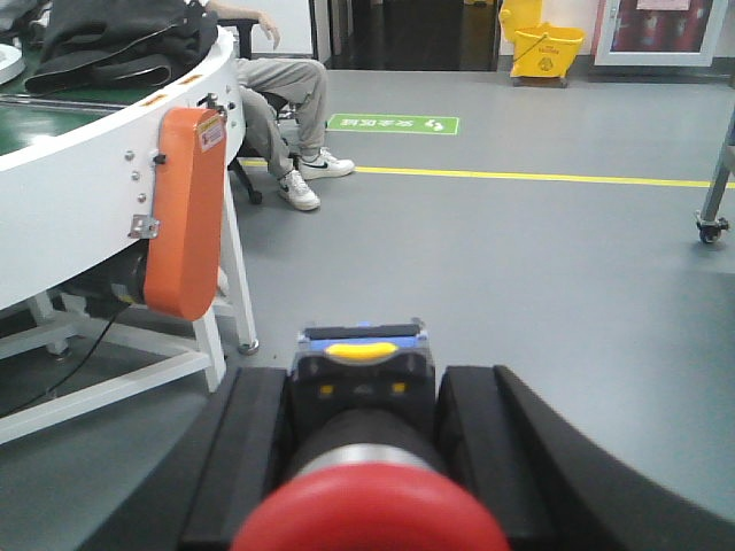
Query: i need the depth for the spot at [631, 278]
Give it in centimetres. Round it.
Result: 197cm
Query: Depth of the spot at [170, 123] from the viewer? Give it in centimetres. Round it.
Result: 113cm
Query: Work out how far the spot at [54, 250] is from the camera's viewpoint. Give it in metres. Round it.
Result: 1.01m
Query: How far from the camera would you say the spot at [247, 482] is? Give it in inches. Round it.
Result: 3in
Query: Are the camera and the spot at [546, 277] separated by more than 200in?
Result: no
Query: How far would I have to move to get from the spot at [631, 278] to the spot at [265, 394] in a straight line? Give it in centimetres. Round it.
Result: 208cm
